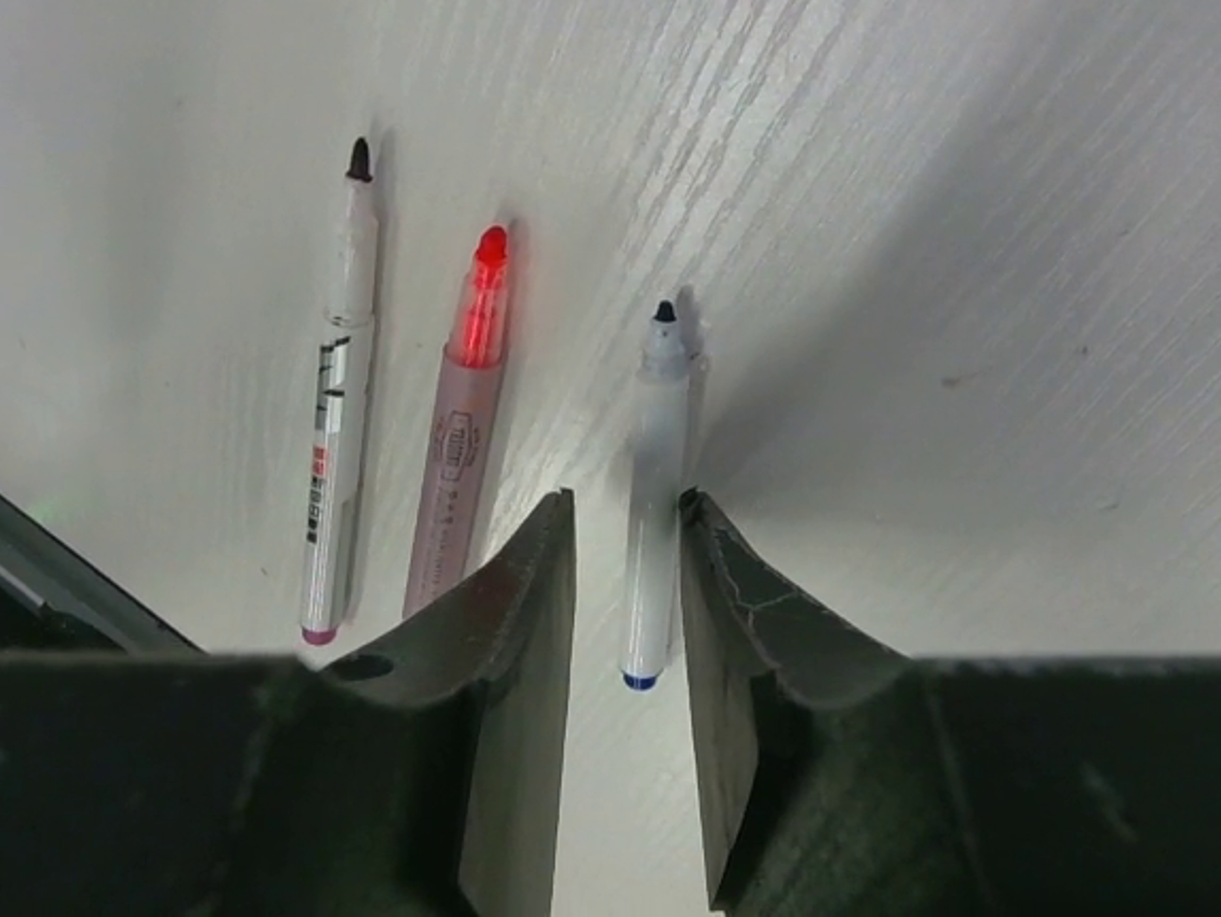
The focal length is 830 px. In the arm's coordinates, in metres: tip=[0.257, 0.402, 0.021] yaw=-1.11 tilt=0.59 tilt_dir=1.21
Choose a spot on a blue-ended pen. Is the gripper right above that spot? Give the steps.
Blue-ended pen: pixel (656, 471)
Where the gripper would land: (635, 493)
Error right in the image: about 0.004 m
Error up in the image: about 0.006 m
Image right, in the arm's axes = (cos(yaw), sin(yaw)) = (cos(-1.11), sin(-1.11)) = (0.445, -0.896)
Image up, in the arm's axes = (-sin(yaw), cos(yaw)) = (0.896, 0.445)
Move = error right * image right + error up * image up = 0.004 * (0.445, -0.896) + 0.006 * (0.896, 0.445) = (0.007, -0.001) m
New position = tip + move = (0.257, 0.402) + (0.007, -0.001) = (0.264, 0.401) m
Length of the move = sqrt(0.007^2 + (-0.001)^2) = 0.007 m
Lined up (within 0.02 m)? 0.007 < 0.02, so yes
